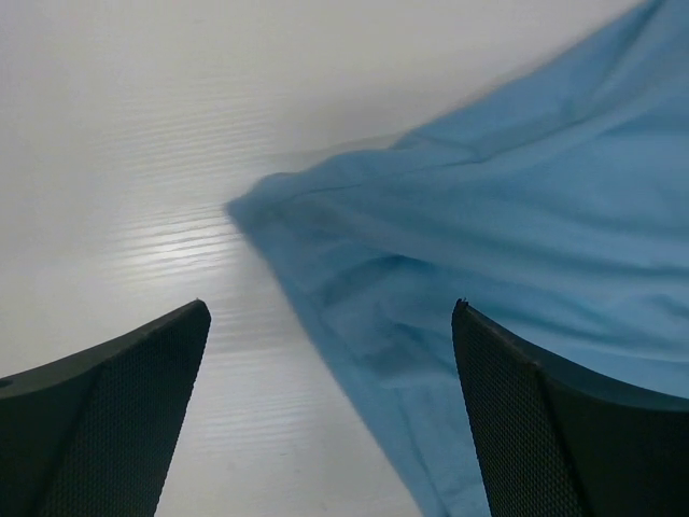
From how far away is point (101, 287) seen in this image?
0.740 feet

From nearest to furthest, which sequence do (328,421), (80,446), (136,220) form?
(80,446)
(136,220)
(328,421)

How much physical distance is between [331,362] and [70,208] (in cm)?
16.2

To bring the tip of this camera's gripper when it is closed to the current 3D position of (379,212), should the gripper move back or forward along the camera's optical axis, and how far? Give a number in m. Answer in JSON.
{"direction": "forward", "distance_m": 0.083}

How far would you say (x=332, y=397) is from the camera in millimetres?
246

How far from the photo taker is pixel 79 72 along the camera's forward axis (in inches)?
8.22

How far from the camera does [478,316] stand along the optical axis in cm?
12.8

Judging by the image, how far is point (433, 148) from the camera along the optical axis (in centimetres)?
22.9

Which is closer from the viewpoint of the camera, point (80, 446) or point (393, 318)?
point (80, 446)

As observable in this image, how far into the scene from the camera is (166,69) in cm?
21.2

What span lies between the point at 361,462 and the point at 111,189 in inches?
8.25

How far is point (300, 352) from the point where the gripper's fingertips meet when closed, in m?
0.099

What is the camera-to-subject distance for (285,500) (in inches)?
10.00

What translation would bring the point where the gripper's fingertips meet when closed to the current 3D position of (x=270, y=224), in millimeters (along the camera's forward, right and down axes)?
(79, -34, -37)

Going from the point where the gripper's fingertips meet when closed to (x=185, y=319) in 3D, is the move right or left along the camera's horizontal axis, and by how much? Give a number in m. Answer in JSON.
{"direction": "left", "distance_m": 0.042}

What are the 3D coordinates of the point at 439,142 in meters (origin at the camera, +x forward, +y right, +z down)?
(0.229, 0.052, -0.065)

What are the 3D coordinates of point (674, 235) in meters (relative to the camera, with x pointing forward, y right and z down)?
(0.249, 0.196, -0.016)

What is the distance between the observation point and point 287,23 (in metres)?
0.214

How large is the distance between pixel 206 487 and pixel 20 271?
0.520 ft

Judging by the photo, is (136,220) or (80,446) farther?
(136,220)

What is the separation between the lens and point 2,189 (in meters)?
0.214

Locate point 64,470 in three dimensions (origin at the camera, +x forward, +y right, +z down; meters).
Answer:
(0.074, -0.049, 0.037)

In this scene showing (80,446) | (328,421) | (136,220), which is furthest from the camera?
(328,421)

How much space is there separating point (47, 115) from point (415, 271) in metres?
0.207

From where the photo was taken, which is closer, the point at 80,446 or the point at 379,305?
the point at 80,446

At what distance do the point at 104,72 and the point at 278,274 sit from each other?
5.26 inches

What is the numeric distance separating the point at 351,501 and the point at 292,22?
0.901 feet
